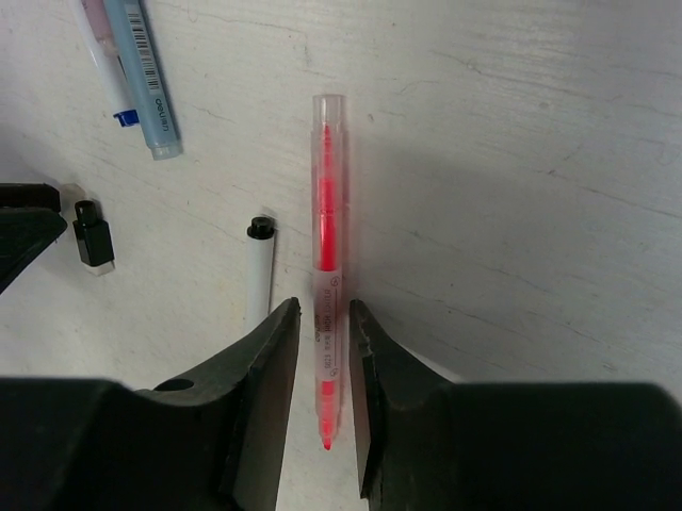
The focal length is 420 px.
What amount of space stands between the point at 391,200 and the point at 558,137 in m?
0.047

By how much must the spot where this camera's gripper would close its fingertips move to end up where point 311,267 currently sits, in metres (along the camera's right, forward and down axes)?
(-0.005, 0.004, -0.014)

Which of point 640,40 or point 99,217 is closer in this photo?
point 640,40

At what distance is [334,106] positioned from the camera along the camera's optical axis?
0.123 metres

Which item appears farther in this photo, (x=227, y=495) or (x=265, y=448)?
(x=265, y=448)

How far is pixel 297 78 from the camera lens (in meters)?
0.126

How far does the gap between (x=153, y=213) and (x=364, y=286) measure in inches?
4.29

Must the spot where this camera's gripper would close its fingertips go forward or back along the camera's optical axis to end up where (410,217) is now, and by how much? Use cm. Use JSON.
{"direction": "back", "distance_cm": 2.5}

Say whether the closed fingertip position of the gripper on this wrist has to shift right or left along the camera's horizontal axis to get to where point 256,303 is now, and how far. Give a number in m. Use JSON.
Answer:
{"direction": "left", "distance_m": 0.028}

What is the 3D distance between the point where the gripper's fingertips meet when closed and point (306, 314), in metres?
0.017

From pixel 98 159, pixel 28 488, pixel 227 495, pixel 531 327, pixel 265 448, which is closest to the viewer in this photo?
pixel 28 488

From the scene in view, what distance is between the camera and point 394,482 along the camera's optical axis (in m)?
0.063

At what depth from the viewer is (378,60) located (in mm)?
111

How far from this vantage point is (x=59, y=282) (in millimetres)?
277

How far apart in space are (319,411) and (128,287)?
132mm

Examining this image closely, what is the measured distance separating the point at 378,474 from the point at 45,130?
23.6cm

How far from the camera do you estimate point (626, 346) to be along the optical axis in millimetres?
108

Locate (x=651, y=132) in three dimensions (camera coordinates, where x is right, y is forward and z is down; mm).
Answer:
(66, 88, -28)

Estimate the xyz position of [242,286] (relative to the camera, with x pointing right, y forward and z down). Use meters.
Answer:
(-0.042, 0.179, 0.011)

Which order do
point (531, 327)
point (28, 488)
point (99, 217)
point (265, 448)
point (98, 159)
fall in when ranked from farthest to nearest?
point (99, 217) → point (98, 159) → point (531, 327) → point (265, 448) → point (28, 488)

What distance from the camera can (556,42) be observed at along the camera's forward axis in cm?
9.0

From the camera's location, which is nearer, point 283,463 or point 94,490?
point 94,490

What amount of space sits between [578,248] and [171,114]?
14.6cm

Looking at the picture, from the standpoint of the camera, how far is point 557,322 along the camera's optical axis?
11.4 cm

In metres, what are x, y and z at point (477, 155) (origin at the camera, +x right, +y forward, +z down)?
(0.035, 0.108, -0.027)

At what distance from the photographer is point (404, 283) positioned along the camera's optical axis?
13.5 centimetres
